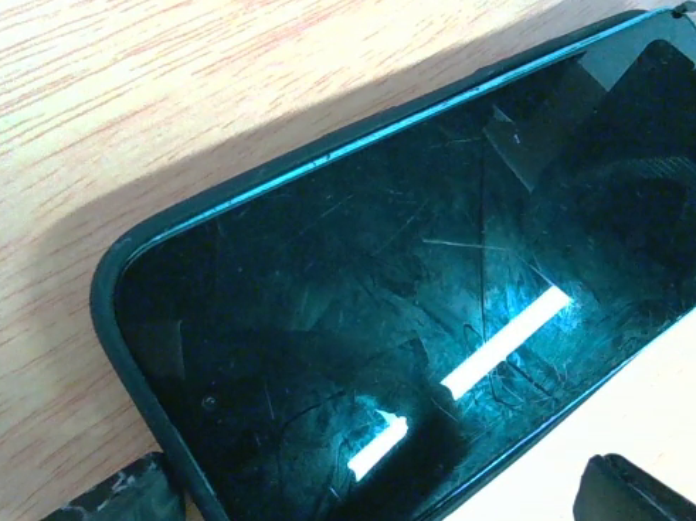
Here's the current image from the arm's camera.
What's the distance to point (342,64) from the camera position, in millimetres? 117 mm or so.
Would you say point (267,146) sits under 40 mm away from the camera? No.
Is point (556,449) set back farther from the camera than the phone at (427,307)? Yes.
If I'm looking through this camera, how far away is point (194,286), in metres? 0.094 m from the camera.
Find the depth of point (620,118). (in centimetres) I'd estimate 12.9 cm.
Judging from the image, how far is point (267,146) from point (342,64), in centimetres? It comes to 2.5 cm.
